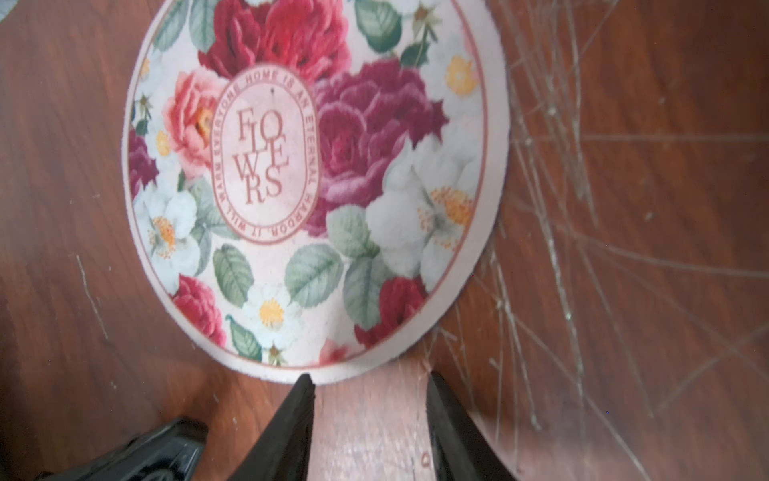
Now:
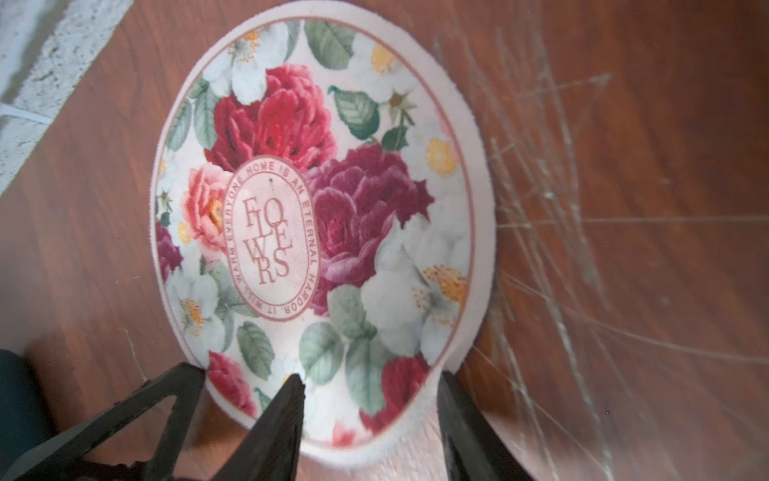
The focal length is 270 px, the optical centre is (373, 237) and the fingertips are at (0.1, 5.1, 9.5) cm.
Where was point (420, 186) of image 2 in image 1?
[436, 106]
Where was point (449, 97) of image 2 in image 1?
[477, 14]
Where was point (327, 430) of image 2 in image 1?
[314, 353]
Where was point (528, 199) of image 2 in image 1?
[532, 116]
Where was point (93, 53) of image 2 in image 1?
out of view
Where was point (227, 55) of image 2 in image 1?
out of view
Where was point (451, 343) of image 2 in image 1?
[452, 267]
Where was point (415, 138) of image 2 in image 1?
[436, 55]
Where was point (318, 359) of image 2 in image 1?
[310, 281]
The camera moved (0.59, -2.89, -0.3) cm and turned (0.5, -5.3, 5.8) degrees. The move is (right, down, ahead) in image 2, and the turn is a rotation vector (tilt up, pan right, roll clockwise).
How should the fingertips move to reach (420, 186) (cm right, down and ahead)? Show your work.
Same point in image 1: (436, 106)
Lens distortion: small
Corrected for the turn = (436, 106) rotated by (-0.5, 5.3, -5.8) degrees = (449, 99)
Parallax in y = 99 - 186 = -87 px
Pixels from centre = 99 - 237 = -138 px
Depth = (focal length * move down - pixels from centre * move ahead) / parallax = (270 * (-2.89) - (-138) * (-0.3)) / (-87) = (-780.3 - 41.4) / (-87) = -821.7 / (-87) = 9.4 cm
Right of the camera = (x - centre x) * depth / focal length = (420 - 373) * 9.4 / 270 = 1.6 cm
Down from the camera = (y - centre y) * depth / focal length = (186 - 237) * 9.4 / 270 = -1.8 cm
Offset = (right, down, depth) - fingertips = (1.6, -1.8, 9.4) - (0.1, 5.1, 9.5) = (1.5, -6.9, -0.1) cm
Between the fingers? no
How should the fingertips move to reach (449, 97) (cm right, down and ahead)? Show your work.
Same point in image 1: (477, 14)
Lens distortion: small
Corrected for the turn = (477, 14) rotated by (-0.5, 5.3, -5.8) degrees = (482, -1)
Parallax in y = -1 - 97 = -98 px
Pixels from centre = -1 - 237 = -238 px
Depth = (focal length * move down - pixels from centre * move ahead) / parallax = (270 * (-2.89) - (-238) * (-0.3)) / (-98) = (-780.3 - 71.4) / (-98) = -851.7 / (-98) = 8.7 cm
Right of the camera: about 2.4 cm
Down from the camera: about -4.2 cm
Offset = (right, down, depth) - fingertips = (2.4, -4.2, 8.7) - (0.1, 5.1, 9.5) = (2.3, -9.3, -0.8) cm
Between the fingers? no
